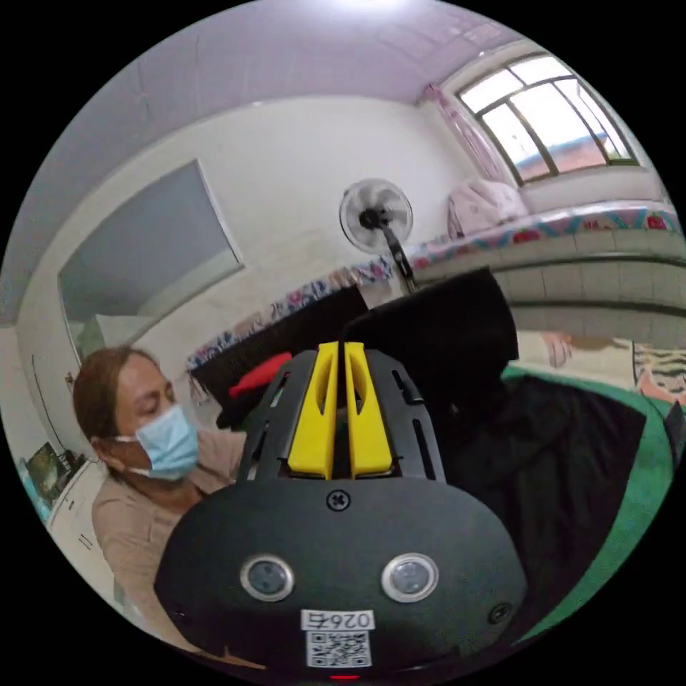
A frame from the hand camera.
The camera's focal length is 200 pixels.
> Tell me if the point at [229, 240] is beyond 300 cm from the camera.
no
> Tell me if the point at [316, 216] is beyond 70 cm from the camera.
yes
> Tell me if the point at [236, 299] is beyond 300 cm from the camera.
no
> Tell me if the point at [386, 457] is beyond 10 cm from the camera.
no
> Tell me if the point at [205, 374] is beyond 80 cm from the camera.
yes
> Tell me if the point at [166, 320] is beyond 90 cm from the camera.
yes
